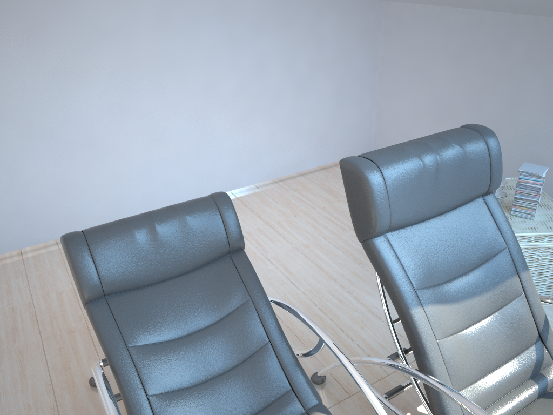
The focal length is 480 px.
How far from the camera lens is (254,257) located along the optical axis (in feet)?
11.3

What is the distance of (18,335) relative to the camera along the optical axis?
9.17 feet

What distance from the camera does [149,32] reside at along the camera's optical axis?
3.40 meters

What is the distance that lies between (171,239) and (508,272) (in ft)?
4.67

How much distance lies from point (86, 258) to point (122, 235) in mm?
168

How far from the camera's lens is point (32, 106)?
3202 millimetres

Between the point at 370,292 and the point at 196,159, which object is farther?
the point at 196,159

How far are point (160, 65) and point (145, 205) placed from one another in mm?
1126

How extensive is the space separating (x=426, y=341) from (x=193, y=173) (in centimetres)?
272

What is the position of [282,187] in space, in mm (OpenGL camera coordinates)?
(52, 187, -4430)

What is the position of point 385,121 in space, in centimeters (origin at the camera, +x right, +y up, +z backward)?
(108, 85, -473)

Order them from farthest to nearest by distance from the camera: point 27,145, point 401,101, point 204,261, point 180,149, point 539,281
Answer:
point 401,101 > point 180,149 > point 27,145 > point 539,281 > point 204,261

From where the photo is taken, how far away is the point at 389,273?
5.80ft

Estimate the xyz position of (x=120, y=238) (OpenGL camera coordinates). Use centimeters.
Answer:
(-64, -13, -197)

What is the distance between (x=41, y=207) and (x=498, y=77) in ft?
11.5

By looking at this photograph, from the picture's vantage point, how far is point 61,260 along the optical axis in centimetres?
347

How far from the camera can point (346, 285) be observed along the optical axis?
10.2 ft

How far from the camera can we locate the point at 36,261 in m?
3.47

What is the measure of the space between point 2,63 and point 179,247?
6.37ft

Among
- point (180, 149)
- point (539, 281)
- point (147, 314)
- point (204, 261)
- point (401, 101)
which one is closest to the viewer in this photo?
point (147, 314)

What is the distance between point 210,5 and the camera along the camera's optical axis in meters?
3.54

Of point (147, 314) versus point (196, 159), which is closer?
point (147, 314)
